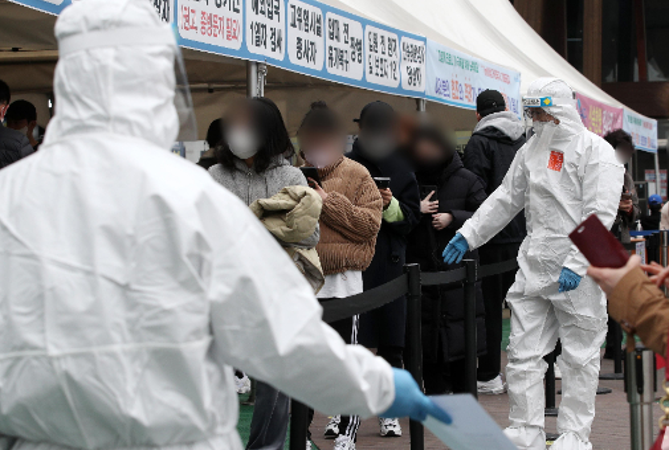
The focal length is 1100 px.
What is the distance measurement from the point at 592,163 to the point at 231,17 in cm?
212

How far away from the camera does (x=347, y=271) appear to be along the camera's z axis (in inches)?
218

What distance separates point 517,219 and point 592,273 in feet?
17.0

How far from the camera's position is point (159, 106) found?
204 centimetres

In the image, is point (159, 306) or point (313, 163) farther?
point (313, 163)

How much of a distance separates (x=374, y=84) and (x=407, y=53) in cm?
78

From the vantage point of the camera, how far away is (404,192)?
6.24 metres

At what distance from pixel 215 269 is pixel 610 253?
1.01m

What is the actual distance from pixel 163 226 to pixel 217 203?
103 mm

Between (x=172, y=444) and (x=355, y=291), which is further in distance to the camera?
(x=355, y=291)

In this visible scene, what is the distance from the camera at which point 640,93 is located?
937 inches

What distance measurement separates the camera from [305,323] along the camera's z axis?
1888mm

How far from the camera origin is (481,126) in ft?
25.0

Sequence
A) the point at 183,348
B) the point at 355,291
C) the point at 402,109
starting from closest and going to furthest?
the point at 183,348
the point at 355,291
the point at 402,109

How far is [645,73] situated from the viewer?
980 inches

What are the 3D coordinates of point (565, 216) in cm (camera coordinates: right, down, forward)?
(118, -4, 562)

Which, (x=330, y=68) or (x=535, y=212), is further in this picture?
(x=330, y=68)

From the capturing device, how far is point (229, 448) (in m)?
2.00

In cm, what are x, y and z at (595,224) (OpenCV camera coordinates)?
(59, 0, 245)

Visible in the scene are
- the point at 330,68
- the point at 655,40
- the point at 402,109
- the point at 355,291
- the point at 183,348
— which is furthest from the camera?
the point at 655,40

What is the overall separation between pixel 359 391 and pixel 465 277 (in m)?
3.24

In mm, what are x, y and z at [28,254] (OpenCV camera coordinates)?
(-521, 50, 1911)

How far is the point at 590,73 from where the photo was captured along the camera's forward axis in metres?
22.4
